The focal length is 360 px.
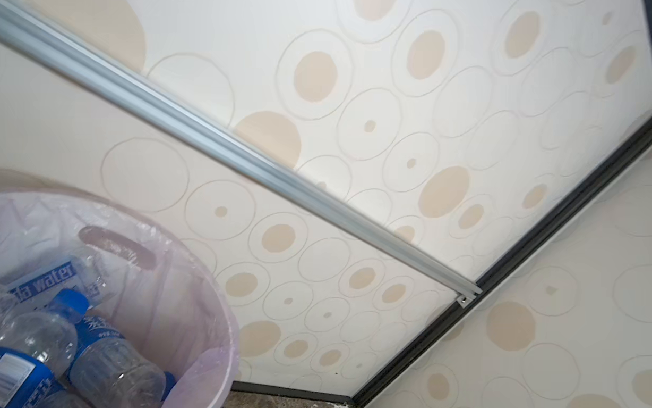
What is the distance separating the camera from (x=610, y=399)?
650 millimetres

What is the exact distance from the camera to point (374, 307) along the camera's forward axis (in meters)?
0.797

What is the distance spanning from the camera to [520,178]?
2.372 feet

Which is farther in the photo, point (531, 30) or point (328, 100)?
point (531, 30)

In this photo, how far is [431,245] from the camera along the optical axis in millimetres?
742

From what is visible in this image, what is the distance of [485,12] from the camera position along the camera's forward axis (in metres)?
0.506

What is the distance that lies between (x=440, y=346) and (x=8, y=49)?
37.39 inches

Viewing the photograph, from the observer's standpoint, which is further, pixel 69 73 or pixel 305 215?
pixel 305 215

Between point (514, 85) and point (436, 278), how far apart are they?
14.62 inches

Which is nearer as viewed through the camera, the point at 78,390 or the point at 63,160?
the point at 78,390

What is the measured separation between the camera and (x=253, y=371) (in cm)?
76.6

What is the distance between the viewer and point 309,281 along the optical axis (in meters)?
0.679

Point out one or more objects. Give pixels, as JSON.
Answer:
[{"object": "clear blue-capped plastic bottle", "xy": [35, 340]}]

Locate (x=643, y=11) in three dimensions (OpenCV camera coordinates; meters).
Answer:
(0.498, -0.278, 0.609)

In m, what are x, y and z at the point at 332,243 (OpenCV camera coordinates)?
(0.011, 0.069, 0.644)

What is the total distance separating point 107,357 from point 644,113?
3.255 feet

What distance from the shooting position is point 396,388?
93.8cm

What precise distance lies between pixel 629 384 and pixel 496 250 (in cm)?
31.8
